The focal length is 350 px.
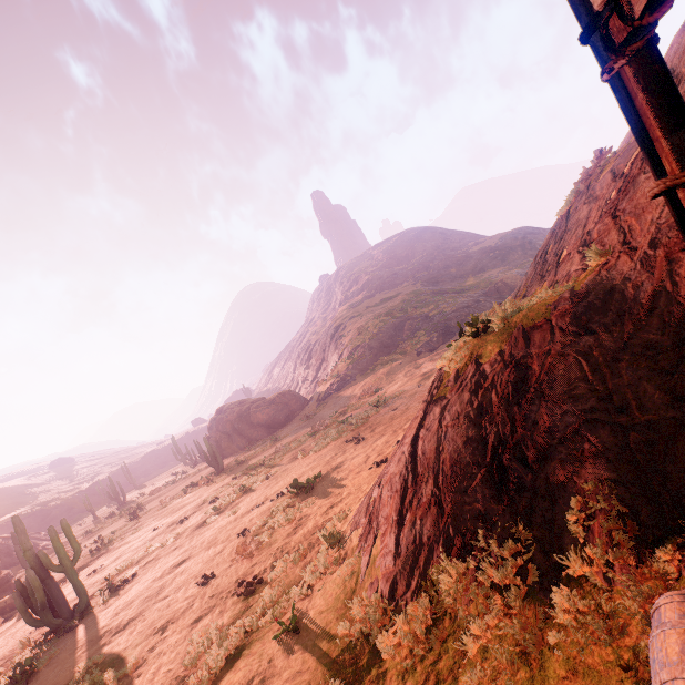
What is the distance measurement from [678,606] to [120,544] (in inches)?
945

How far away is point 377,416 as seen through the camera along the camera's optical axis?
19.0m

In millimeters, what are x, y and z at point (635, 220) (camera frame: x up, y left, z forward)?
(1888, -4529, 5509)

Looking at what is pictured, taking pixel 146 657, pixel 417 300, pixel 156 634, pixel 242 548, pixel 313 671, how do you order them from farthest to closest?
pixel 417 300, pixel 242 548, pixel 156 634, pixel 146 657, pixel 313 671

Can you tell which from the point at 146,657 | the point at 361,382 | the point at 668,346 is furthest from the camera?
the point at 361,382

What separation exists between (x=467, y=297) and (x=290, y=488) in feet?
116

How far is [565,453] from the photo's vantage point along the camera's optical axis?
4496mm

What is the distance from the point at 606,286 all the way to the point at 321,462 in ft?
41.6

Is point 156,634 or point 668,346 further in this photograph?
point 156,634

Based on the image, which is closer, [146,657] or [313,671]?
[313,671]

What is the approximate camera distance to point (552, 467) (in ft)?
14.8

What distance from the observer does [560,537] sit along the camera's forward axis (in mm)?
4188

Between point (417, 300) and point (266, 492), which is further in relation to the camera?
point (417, 300)

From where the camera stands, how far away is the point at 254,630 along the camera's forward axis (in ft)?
20.5

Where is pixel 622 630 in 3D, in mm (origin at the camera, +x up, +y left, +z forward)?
(-2633, -2559, 3234)

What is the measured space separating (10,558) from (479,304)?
4981 centimetres

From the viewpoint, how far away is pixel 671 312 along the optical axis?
4.48 metres

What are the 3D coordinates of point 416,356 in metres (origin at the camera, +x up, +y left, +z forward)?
(-1.34, -6.97, 33.58)

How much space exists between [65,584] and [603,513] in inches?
880

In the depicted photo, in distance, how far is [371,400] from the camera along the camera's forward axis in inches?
942

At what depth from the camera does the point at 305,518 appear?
10235 mm

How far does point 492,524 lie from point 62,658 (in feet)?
38.4

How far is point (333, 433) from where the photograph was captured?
19760 mm
